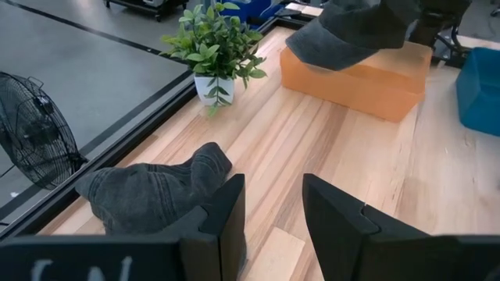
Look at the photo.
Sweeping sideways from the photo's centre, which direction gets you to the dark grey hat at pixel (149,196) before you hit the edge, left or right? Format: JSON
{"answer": "left"}
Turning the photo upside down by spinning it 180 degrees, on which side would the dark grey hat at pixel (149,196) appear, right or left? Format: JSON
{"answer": "right"}
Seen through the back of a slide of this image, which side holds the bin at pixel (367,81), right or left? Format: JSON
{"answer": "left"}
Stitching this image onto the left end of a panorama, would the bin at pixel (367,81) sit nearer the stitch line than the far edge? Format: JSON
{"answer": "yes"}
